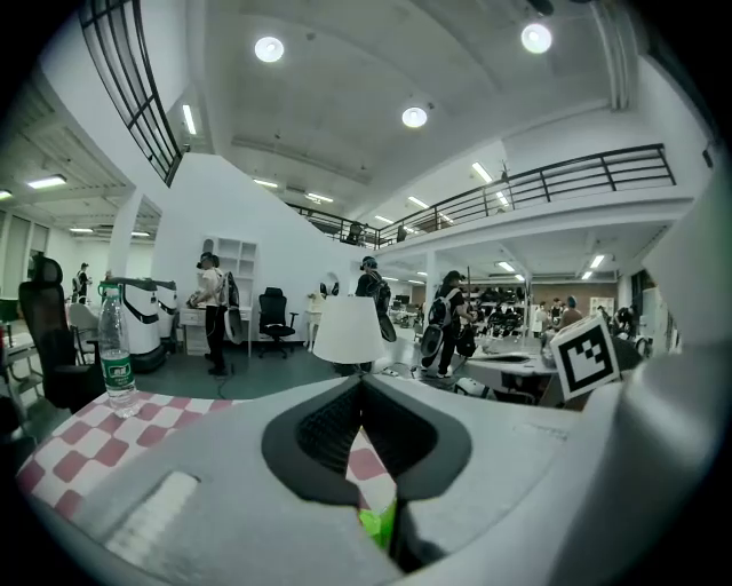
What's the depth of the surface at (223,252) in this frame? No need to be exact. Spell it out.
eight feet

If I drew a straight line from the surface at (503,237) to the surface at (448,144), how long would it be? No need to be exact. Spell it out.
ten feet

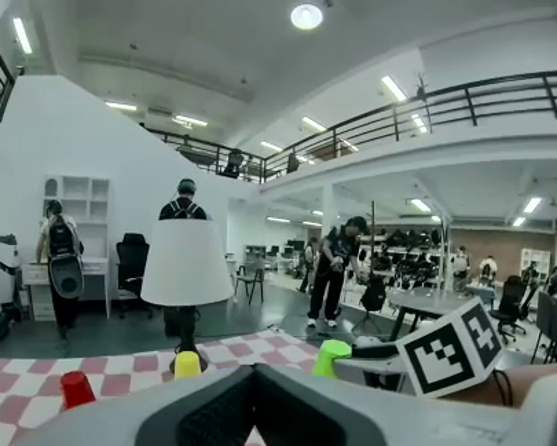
What's the depth of the surface at (429,125) in this frame? No need to be exact. Spell it out.
eleven feet

If I drew a straight line from the surface at (440,182) to the surface at (296,299), how long would it be? No need to be exact. Spell it out.
twelve feet

